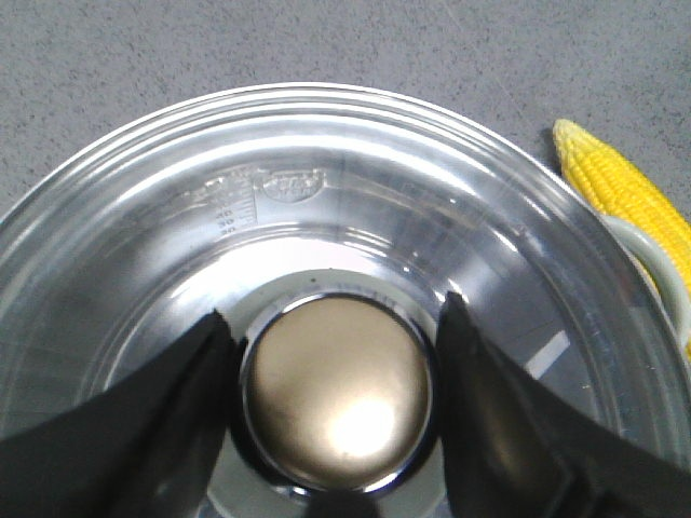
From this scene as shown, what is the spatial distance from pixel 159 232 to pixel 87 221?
27 mm

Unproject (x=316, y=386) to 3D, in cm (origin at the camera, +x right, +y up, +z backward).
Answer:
(-0.6, -3.1, -10.7)

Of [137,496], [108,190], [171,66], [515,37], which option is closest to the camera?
[137,496]

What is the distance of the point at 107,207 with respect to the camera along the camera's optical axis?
0.193 m

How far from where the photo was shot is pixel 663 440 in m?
0.177

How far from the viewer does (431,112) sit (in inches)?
8.19

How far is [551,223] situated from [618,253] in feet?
0.083

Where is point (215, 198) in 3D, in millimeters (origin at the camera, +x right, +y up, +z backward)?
(-53, 15, -216)

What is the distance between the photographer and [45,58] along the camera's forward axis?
0.369 metres

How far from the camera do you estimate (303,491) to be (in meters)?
0.103

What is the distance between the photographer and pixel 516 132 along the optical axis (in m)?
0.389

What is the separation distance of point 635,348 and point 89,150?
204mm

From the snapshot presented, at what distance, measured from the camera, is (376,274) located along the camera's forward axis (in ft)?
0.794

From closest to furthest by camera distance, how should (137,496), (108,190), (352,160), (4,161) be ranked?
(137,496), (108,190), (352,160), (4,161)

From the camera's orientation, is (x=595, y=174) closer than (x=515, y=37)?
Yes

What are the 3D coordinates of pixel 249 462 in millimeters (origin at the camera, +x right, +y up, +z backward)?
(-19, -46, -108)

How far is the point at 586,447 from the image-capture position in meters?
0.072

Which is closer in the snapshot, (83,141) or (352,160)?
(352,160)

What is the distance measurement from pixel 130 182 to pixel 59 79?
22.2 cm

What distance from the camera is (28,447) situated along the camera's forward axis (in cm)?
6.6

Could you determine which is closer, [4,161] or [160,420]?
[160,420]

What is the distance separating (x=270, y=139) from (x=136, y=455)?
0.154 metres

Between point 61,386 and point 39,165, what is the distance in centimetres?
19.5
